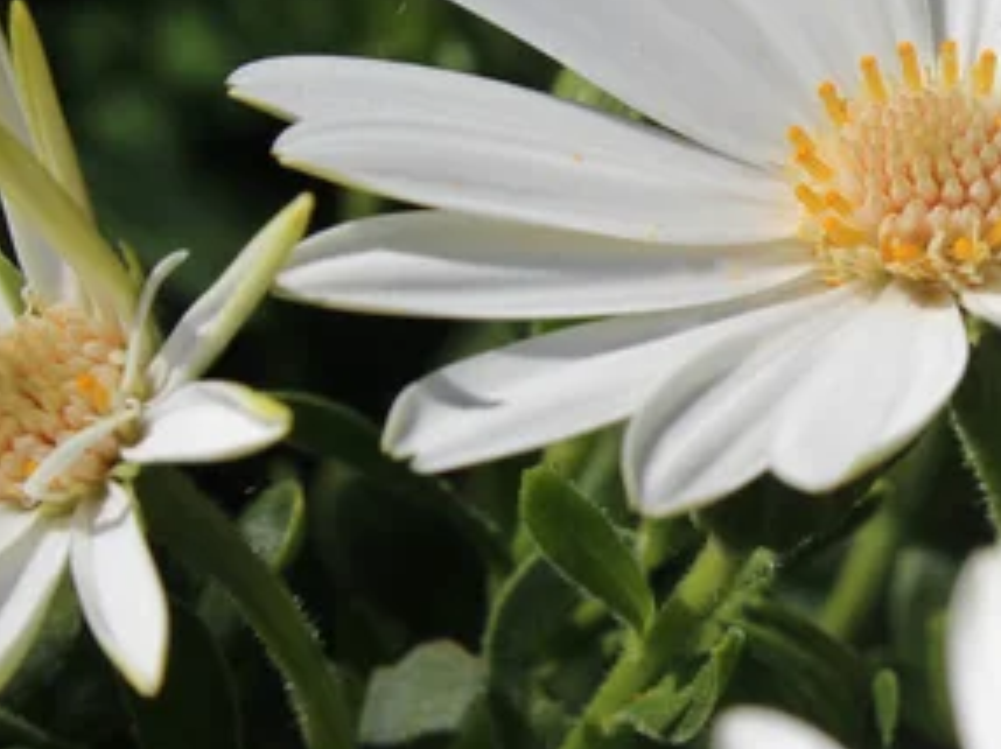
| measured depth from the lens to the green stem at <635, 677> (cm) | 18.7 |
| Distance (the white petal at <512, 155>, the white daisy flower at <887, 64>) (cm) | 3.3 |
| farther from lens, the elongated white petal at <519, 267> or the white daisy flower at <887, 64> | white daisy flower |
